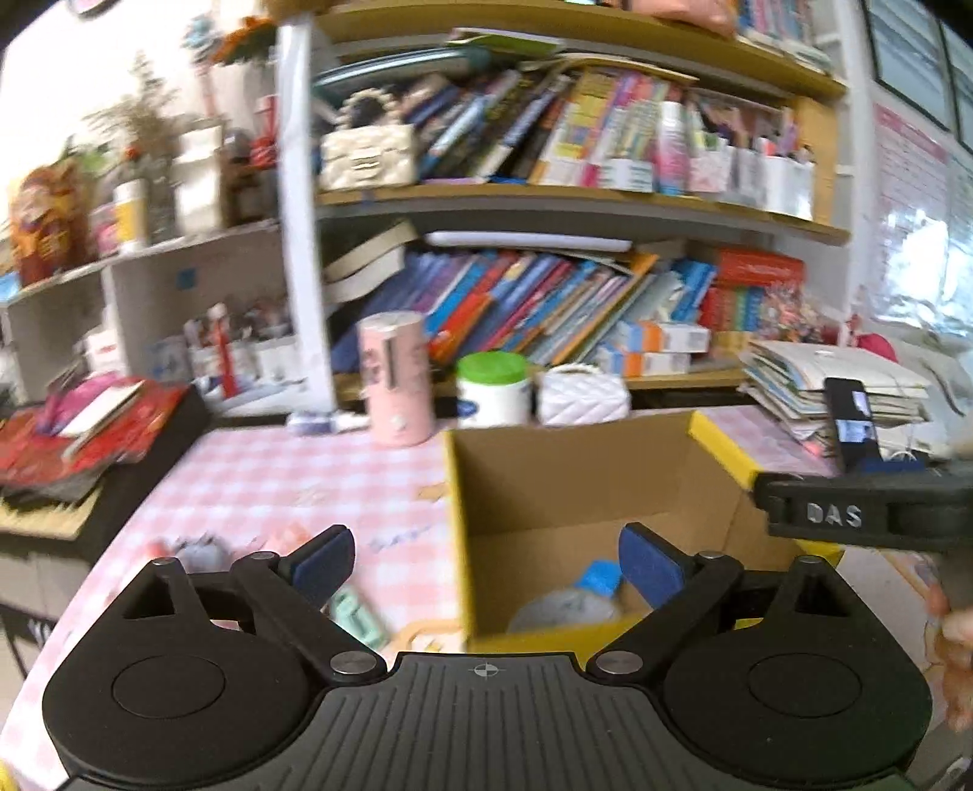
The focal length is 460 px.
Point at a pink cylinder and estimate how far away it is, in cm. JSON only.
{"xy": [393, 347], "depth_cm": 52.9}
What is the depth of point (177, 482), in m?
0.504
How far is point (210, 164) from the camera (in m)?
0.435
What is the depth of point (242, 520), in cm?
44.3
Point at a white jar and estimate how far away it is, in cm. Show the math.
Position in the image: (491, 380)
Edge pixels: (457, 390), (531, 387)
Apparent span = sqrt((531 - 457)^2 + (390 - 387)^2) = 74 px
Real span ≈ 9.3 cm
Distance = focal length * real span / apparent span = 460 * 9.3 / 74 = 57.8 cm
